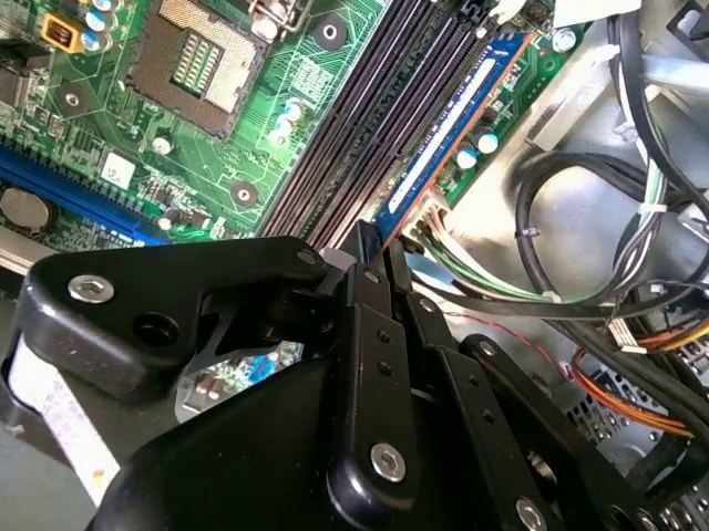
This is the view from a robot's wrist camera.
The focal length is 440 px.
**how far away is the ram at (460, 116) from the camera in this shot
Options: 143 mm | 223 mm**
143 mm

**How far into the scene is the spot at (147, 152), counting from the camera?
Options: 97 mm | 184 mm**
184 mm

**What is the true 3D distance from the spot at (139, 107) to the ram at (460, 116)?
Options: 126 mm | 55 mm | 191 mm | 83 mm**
126 mm

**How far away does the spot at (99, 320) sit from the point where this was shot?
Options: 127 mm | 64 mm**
64 mm

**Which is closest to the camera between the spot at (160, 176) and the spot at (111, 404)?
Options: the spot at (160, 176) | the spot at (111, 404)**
the spot at (111, 404)

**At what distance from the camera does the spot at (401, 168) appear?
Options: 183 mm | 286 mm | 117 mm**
183 mm

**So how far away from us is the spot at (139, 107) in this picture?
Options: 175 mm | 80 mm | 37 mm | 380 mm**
175 mm

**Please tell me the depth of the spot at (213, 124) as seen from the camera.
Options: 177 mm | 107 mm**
177 mm

